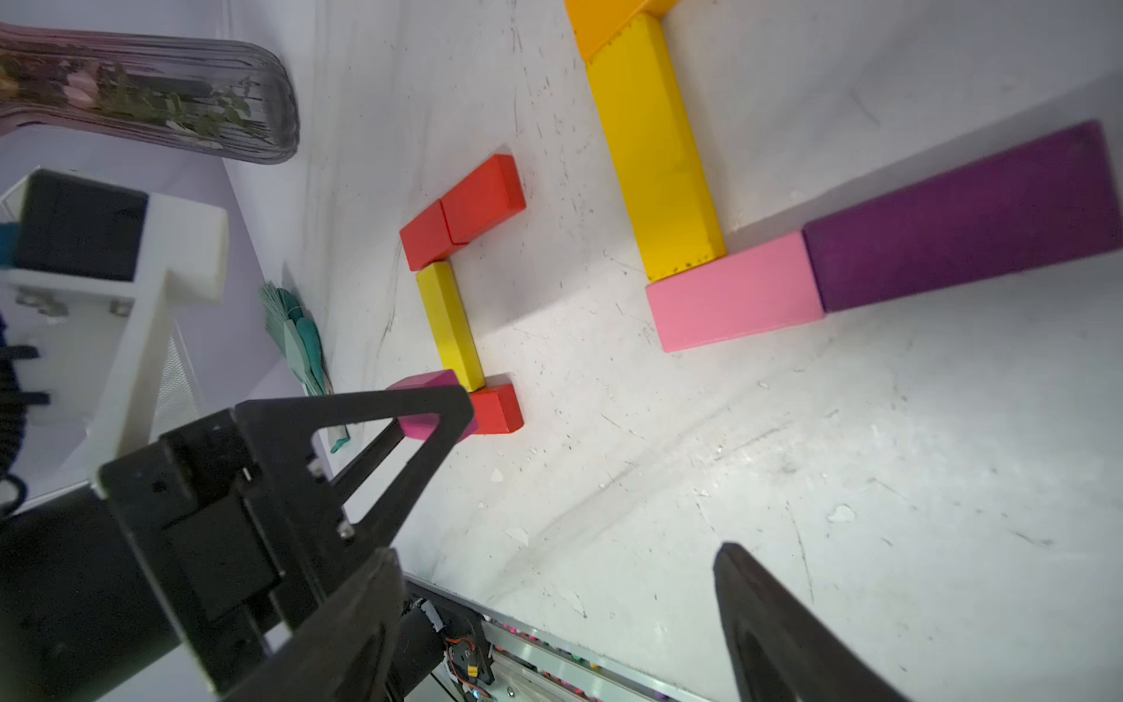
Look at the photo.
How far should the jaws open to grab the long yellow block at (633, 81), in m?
0.031 metres.
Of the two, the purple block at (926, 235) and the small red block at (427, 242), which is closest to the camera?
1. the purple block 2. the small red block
1
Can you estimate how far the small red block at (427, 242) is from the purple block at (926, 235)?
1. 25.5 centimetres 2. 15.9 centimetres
1
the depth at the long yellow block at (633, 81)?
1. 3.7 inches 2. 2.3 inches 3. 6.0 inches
3
